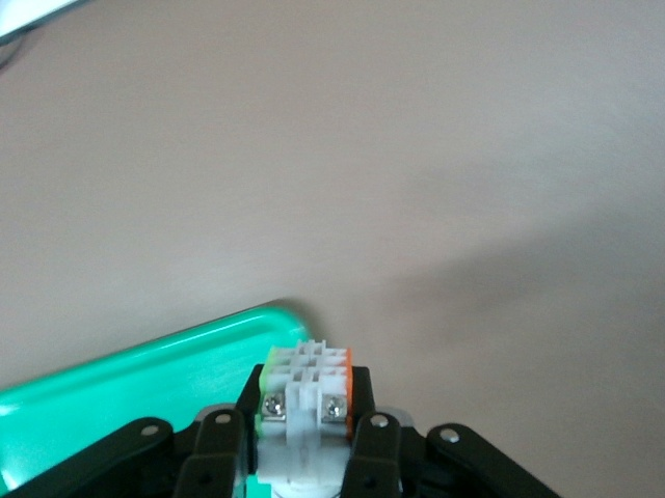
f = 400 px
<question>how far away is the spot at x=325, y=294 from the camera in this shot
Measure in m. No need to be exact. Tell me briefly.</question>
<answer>0.30 metres, roughly.</answer>
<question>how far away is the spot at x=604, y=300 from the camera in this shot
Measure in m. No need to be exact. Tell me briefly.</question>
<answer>0.28 metres, roughly.</answer>
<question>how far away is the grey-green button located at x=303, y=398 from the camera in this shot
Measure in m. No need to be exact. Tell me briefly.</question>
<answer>0.12 metres, roughly.</answer>
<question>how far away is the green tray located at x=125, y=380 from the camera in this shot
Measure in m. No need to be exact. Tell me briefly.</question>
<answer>0.33 metres, roughly.</answer>
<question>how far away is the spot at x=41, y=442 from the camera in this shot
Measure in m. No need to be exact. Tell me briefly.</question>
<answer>0.34 metres, roughly.</answer>
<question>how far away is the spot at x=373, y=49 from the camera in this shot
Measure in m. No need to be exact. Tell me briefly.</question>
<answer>0.29 metres, roughly.</answer>
